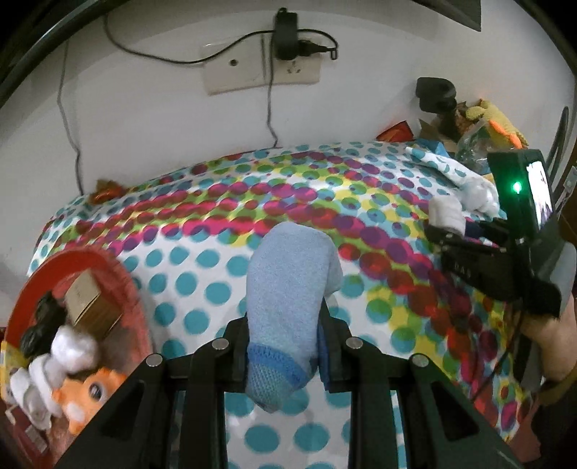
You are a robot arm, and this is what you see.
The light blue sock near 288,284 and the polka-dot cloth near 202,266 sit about 134 millimeters from each other.
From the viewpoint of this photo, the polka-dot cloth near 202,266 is 207 millimeters away.
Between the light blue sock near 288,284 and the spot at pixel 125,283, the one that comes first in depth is the light blue sock near 288,284.
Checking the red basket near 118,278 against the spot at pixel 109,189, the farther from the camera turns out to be the spot at pixel 109,189.
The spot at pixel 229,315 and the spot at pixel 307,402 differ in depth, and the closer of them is the spot at pixel 307,402.
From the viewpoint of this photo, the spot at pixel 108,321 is 152 millimeters away.
